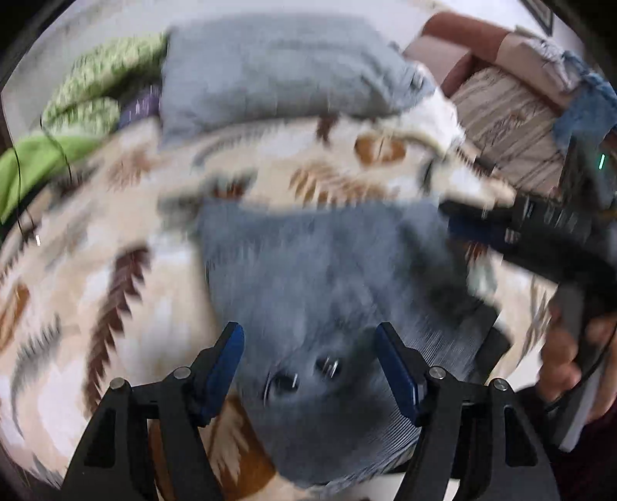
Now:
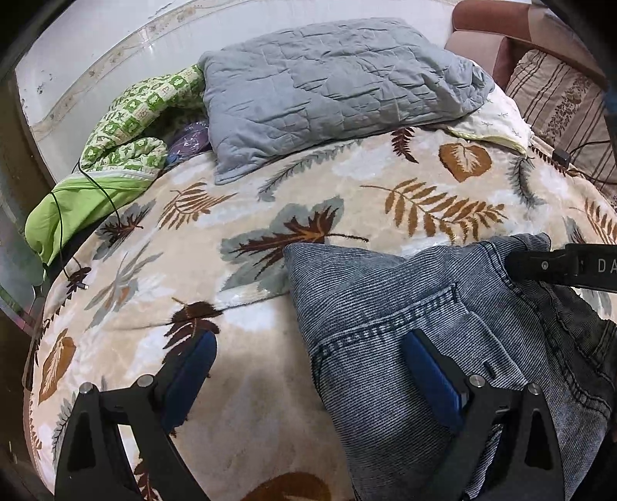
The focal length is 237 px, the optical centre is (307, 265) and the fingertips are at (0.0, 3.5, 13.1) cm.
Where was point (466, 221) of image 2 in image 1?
[353, 201]
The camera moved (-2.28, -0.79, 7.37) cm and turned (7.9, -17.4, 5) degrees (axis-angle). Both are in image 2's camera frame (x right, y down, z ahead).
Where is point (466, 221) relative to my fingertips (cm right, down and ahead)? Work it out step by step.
Same point in image 1: (353, 201)
Lens distortion: too large to triangulate
Estimated depth ~ 20.1 cm
Right of the camera ~ 16.4 cm
Down from the camera ~ -4.5 cm
From the fingertips = (right, down, depth) - fingertips = (16.4, -4.5, 20.1) - (0.0, 3.5, 13.1) = (16.4, -8.0, 7.0) cm
Between the fingers? no
